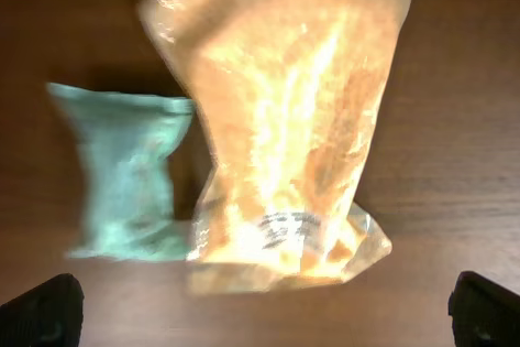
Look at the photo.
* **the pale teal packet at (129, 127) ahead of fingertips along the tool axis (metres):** 0.14
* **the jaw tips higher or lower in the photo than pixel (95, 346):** higher
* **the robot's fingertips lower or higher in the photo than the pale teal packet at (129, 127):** lower
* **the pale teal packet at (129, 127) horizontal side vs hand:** left
